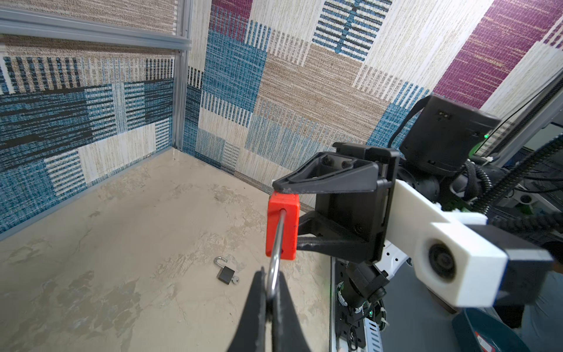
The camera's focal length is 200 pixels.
Teleop check — nudging the hand 87 millimeters forward, would it still be short of the red padlock near 280,201? Return a boolean. -> False
On which side, left or right, of the fingers is the small dark padlock near 227,276? Tell me briefly. -> I'm going with left.
For a straight-on approach to the red padlock near 280,201, what lateral and vertical repositioning does the gripper need first? Tell me briefly. -> Shift 8 millimeters to the right and 11 millimeters up.
How far in front of the tool tip does the small dark padlock near 227,276 sit along the approach axis, ignoring sideways offset? Tell me briefly. -> Approximately 256 millimeters.
